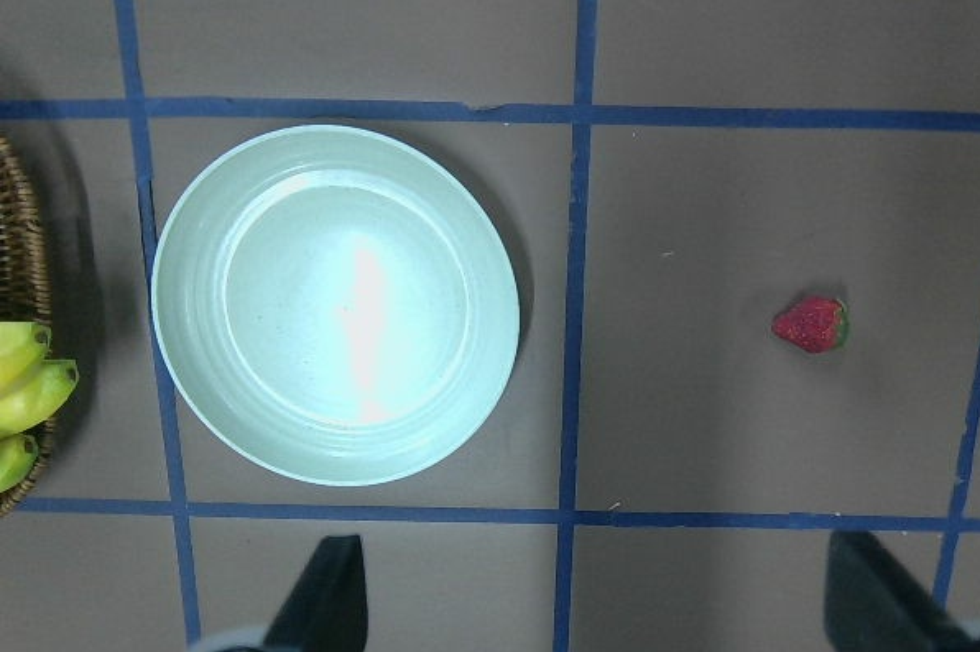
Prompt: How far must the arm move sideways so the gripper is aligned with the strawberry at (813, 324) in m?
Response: From here, 0.129 meters to the right.

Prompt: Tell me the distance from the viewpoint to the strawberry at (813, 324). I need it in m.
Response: 0.412 meters, roughly.

